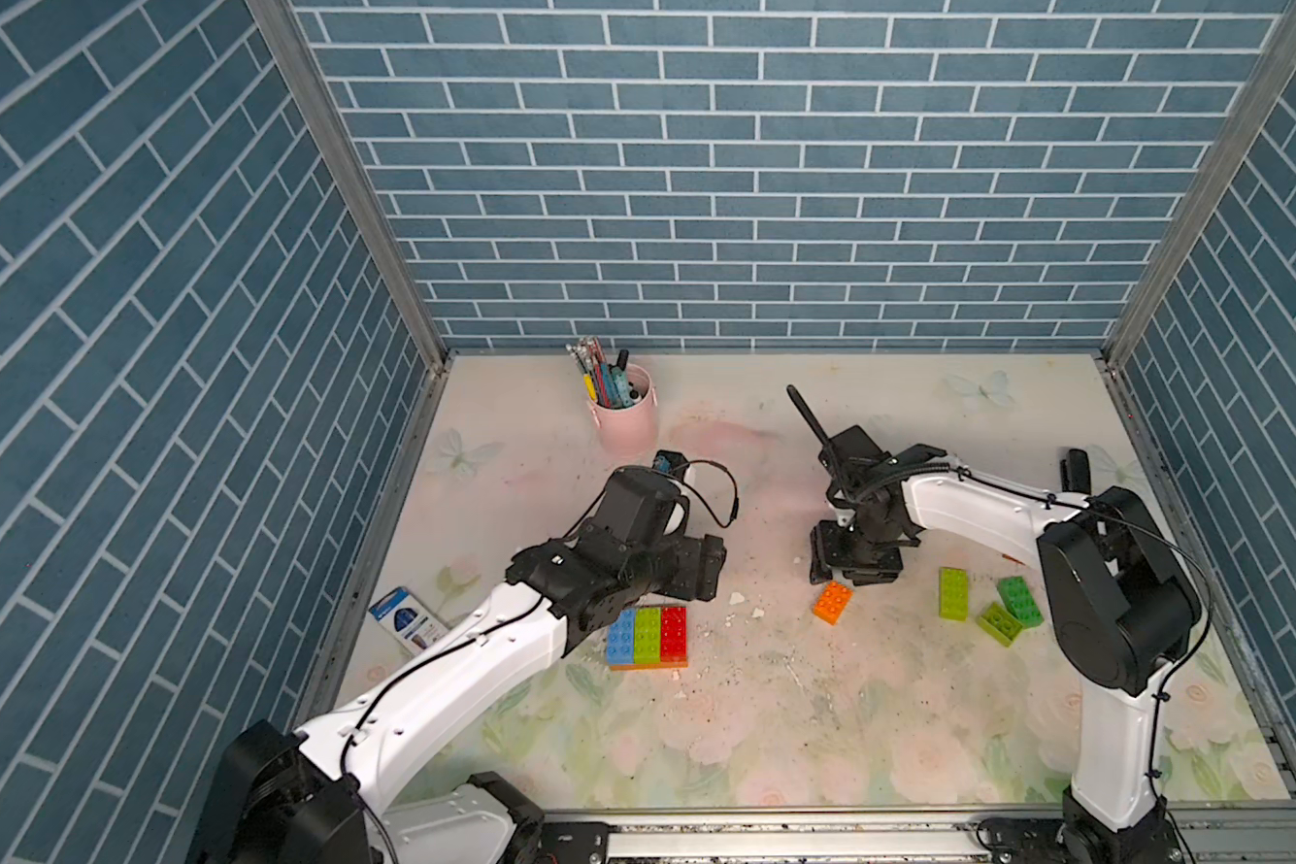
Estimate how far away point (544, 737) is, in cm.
83.9
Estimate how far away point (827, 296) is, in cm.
118.6
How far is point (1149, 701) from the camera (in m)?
0.566
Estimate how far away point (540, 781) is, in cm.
80.7
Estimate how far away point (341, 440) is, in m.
0.993
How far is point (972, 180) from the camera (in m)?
1.020
